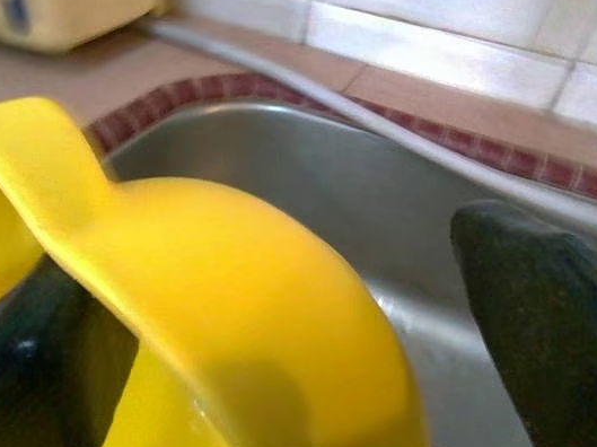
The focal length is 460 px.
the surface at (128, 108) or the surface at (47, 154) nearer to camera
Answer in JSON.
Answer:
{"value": "surface at (47, 154)"}
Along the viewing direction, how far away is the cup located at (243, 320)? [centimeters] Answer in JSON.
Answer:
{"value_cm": 6.8}
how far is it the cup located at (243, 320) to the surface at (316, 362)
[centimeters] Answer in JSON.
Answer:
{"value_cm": 1.5}
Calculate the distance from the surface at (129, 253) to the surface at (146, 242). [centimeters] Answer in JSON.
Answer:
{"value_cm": 0.4}
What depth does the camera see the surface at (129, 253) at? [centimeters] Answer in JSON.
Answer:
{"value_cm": 6.4}
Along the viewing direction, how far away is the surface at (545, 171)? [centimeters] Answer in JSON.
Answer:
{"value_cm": 28.8}
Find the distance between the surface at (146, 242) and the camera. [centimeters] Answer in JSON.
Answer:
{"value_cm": 6.8}
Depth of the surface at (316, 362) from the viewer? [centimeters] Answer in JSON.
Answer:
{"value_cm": 7.4}
